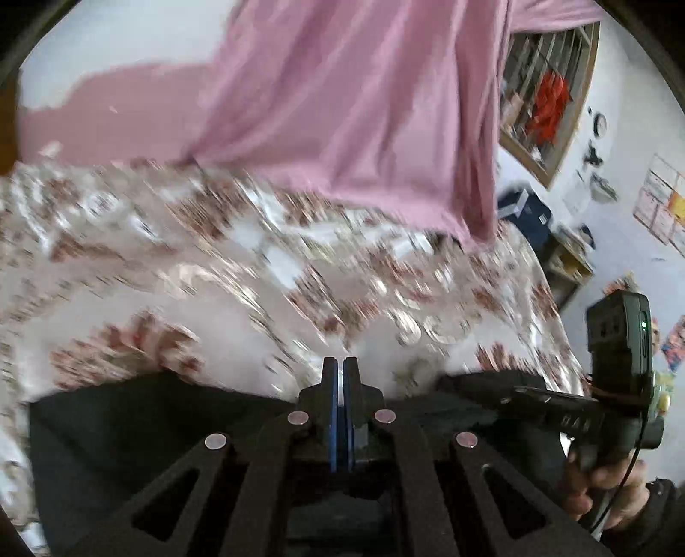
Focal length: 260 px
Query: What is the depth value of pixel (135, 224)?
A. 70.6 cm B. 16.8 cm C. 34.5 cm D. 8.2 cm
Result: C
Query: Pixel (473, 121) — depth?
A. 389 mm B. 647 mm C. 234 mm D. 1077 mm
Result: B
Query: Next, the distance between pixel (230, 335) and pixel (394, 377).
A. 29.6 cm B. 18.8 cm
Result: B
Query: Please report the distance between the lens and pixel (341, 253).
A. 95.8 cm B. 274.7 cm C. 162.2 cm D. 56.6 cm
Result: D
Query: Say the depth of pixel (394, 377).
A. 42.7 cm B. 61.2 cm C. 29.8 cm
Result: C
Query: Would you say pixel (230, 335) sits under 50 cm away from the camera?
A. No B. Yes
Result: B
